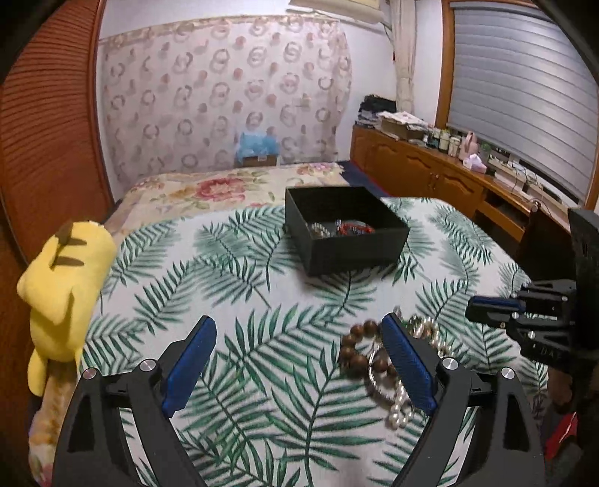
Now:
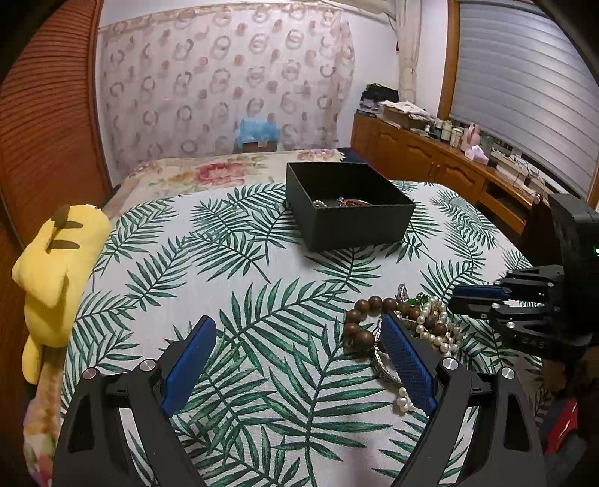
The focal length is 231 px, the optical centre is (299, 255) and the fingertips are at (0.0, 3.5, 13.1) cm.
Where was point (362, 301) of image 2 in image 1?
[357, 325]
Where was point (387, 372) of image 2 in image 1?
[380, 391]
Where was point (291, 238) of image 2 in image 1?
[290, 263]
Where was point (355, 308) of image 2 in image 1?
[351, 332]
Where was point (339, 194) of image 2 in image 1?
[336, 217]
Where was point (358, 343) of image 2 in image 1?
[353, 365]
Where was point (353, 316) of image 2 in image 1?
[349, 340]
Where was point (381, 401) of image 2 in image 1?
[375, 417]
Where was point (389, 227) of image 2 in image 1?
[385, 251]
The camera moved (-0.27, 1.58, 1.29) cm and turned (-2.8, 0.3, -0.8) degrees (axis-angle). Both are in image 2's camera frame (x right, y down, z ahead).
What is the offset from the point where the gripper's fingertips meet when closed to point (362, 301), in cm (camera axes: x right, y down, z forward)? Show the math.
Same point in image 1: (357, 325)
Lens distortion: too large to triangulate
Depth ≈ 19.3 cm
Right of the camera ≈ 5.5 cm
Down from the camera ≈ 4.0 cm
Offset = (right, down, depth) - fingertips = (5.5, 4.0, 19.3) - (0.0, 3.5, 13.1) = (5.5, 0.5, 6.2) cm
Is that point where the fingertips would close? no
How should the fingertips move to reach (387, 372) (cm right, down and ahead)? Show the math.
Same point in image 1: (380, 391)
Lens distortion: too large to triangulate
Depth ≈ 14.6 cm
Right of the camera ≈ 6.5 cm
Down from the camera ≈ 8.7 cm
Offset = (right, down, depth) - fingertips = (6.5, 8.7, 14.6) - (0.0, 3.5, 13.1) = (6.5, 5.2, 1.5) cm
Is that point where the fingertips would close? no
